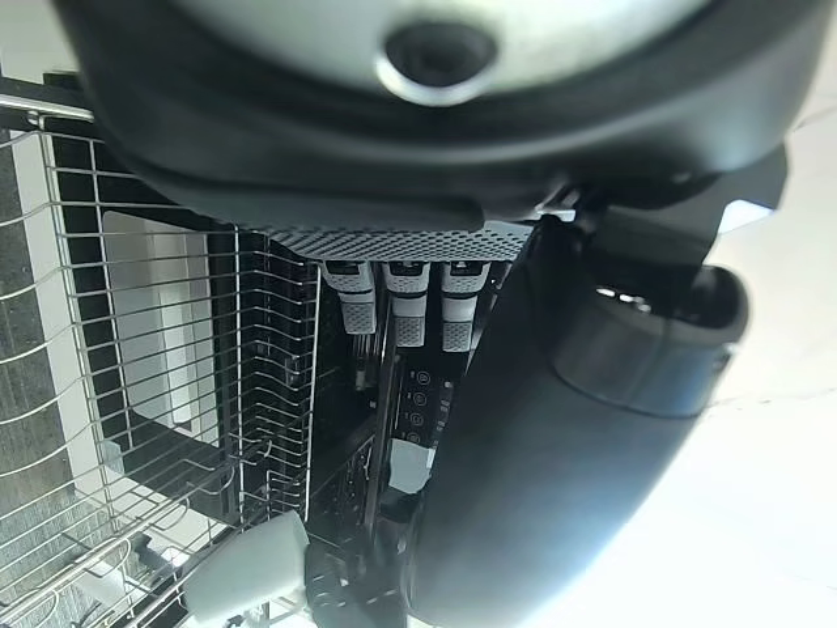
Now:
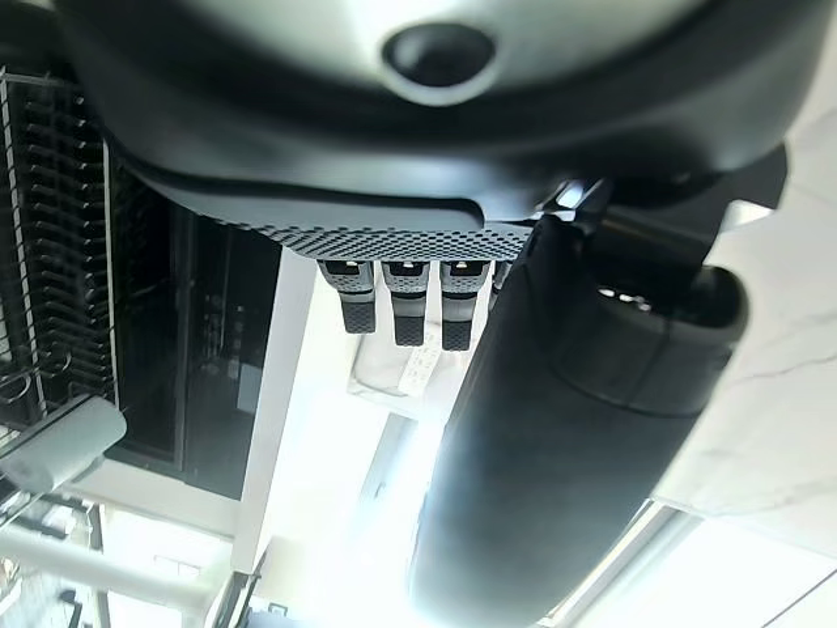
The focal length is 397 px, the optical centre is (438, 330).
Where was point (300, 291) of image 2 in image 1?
hidden
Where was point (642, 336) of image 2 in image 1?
on the gripper
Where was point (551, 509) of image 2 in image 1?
moved
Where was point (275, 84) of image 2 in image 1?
on the gripper
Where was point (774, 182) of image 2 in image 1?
on the gripper
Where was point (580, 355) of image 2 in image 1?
on the gripper
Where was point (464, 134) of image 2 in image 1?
on the gripper
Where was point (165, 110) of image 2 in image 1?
on the gripper
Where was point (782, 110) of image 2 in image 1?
on the gripper
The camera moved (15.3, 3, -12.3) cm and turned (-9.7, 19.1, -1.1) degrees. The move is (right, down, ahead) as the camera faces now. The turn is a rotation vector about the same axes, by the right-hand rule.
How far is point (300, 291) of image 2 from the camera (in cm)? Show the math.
Match in image 1: hidden, so can't triangulate
Depth ≈ 44.7 cm
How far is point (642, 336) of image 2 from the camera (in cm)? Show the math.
Match in image 1: it moves with the camera, so can't triangulate
Depth ≈ 5.8 cm
